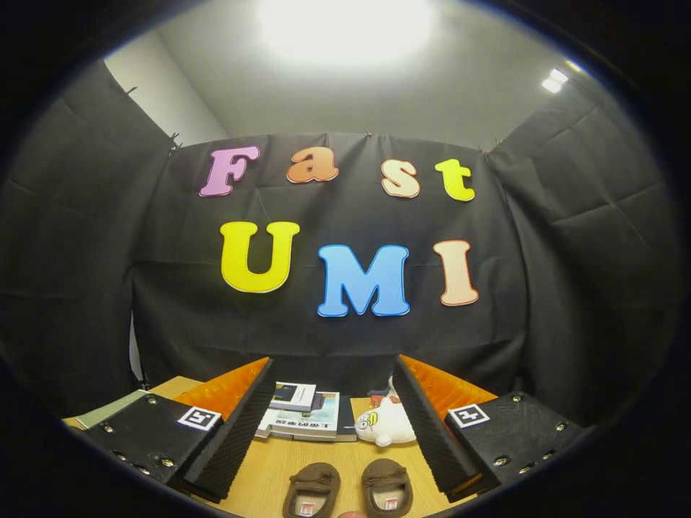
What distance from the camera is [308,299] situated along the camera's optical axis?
34.25 inches

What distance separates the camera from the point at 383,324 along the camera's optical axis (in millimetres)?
854

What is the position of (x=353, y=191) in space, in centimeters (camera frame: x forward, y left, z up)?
(99.7, -3.5, 33.8)

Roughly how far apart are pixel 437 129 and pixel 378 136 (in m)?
1.591

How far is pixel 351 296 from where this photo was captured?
87.5 centimetres

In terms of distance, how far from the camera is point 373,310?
86.5 cm

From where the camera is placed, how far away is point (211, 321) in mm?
816

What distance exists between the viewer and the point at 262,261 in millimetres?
893

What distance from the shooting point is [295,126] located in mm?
2295

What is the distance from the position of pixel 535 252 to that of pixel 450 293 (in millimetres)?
484

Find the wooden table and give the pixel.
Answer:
[272, 468]

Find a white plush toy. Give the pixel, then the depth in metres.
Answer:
(385, 424), 0.409 metres

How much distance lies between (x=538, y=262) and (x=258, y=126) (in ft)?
9.832

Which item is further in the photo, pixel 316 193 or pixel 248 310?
pixel 316 193

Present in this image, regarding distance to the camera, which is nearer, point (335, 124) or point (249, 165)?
point (249, 165)

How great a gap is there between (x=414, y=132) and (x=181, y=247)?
2.574 m

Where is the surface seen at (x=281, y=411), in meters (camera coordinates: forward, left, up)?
(0.479, 0.163, -0.459)

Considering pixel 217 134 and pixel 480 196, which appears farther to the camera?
pixel 217 134

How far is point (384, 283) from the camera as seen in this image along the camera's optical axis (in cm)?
89.1
